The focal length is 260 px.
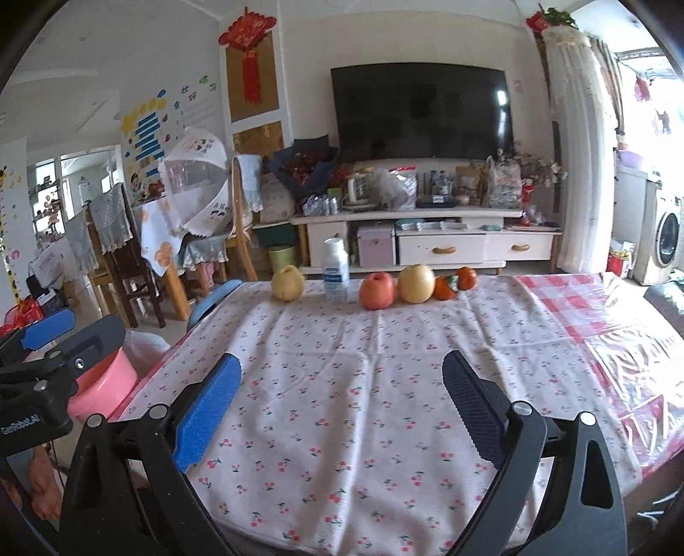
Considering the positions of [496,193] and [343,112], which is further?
[343,112]

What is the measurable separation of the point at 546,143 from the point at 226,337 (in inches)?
86.76

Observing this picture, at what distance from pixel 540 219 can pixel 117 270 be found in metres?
2.82

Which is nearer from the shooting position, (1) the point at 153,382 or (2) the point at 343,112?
(1) the point at 153,382

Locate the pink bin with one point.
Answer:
(104, 387)

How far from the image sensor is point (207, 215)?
132.9 cm

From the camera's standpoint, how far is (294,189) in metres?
1.57

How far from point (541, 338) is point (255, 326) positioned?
21.39 inches

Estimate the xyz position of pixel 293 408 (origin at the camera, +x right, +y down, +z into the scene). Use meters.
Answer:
(-0.067, 0.168, 0.321)

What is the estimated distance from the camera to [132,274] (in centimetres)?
125.7

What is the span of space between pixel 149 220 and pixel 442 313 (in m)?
1.50

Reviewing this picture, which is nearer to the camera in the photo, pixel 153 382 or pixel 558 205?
pixel 153 382

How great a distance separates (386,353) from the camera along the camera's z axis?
406 mm

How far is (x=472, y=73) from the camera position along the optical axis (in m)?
1.18

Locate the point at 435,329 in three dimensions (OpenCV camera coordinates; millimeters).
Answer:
(163, 81, 447)

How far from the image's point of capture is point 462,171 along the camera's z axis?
151.1 cm

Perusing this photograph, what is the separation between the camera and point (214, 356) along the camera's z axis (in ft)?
1.42

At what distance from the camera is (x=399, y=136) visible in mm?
1483
